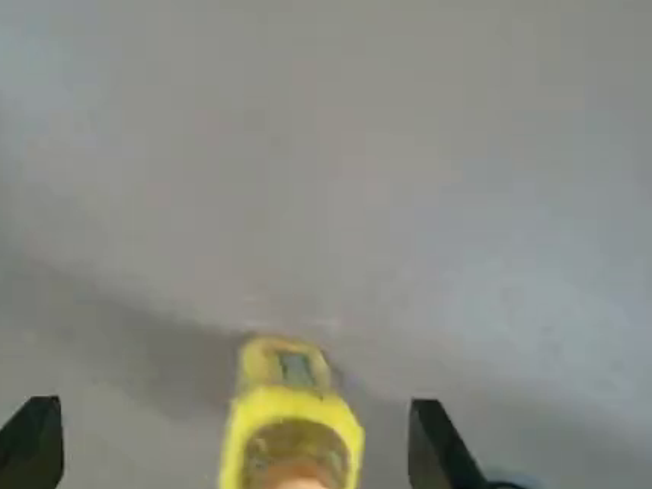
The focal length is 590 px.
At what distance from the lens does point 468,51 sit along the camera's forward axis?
0.45 m

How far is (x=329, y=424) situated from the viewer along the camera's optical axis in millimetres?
318

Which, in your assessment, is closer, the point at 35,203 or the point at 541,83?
the point at 35,203

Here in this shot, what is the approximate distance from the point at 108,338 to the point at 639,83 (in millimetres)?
437

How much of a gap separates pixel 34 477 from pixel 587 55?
463 millimetres

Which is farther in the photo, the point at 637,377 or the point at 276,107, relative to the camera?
the point at 637,377

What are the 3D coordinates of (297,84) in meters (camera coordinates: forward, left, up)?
(0.432, 0.021, 0.118)

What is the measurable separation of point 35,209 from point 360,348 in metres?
0.26

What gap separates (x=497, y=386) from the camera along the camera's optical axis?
0.45 m

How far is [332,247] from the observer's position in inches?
17.14

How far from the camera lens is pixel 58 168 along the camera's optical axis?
16.26 inches

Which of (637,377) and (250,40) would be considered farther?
(637,377)

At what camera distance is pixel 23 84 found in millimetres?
410

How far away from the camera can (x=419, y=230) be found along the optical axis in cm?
44.2

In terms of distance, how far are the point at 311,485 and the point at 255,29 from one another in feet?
1.02

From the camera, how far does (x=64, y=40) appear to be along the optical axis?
41.3 centimetres

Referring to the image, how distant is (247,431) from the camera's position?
31.9 cm

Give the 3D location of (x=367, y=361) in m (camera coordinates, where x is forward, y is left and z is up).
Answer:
(0.439, -0.029, -0.085)

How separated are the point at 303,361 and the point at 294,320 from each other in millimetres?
41

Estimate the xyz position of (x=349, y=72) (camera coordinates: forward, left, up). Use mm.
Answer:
(436, -17, 128)

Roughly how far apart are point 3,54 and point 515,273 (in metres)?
0.41
